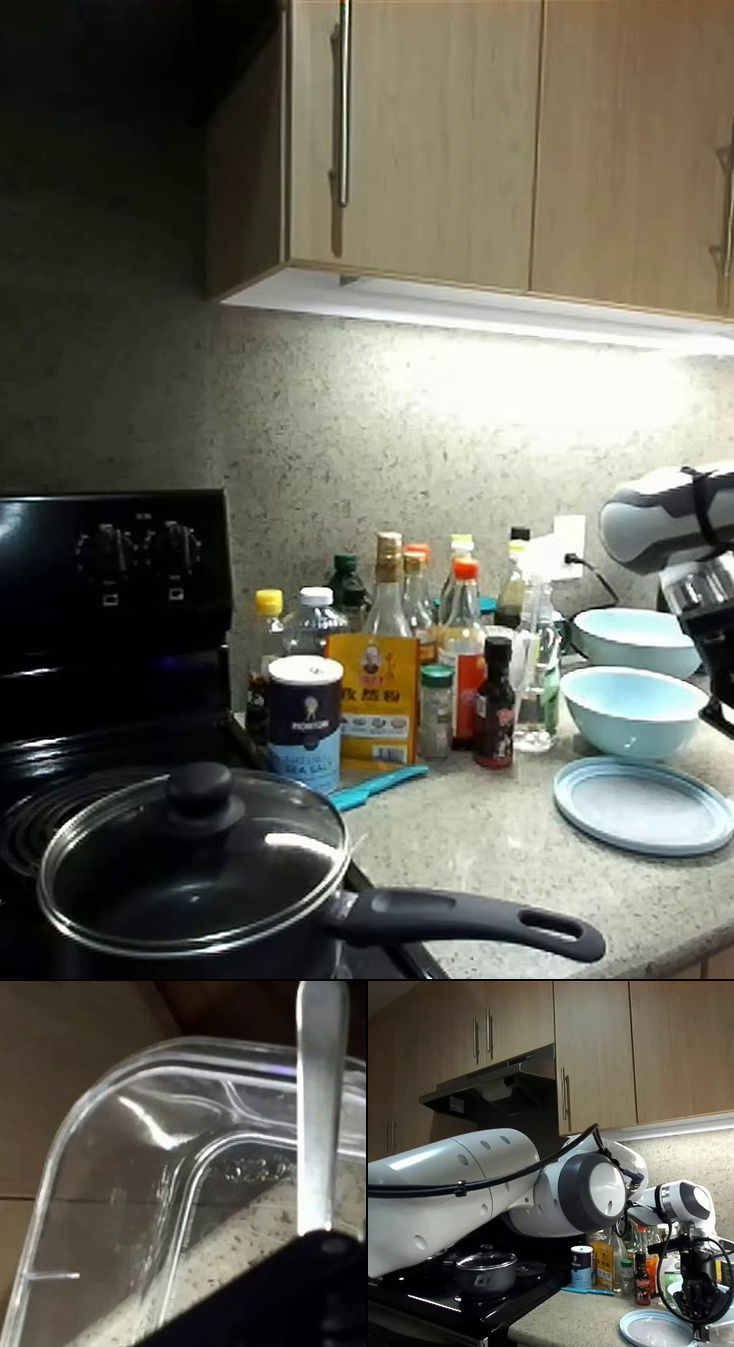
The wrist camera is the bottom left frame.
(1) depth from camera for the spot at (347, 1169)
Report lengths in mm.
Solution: 238 mm
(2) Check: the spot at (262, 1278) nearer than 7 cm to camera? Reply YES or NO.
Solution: NO
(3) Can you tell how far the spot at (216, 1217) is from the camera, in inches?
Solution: 10.5 in
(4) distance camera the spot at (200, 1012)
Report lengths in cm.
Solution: 128.6 cm
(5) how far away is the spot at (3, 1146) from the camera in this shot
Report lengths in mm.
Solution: 621 mm
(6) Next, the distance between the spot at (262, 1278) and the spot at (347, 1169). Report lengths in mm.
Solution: 137 mm
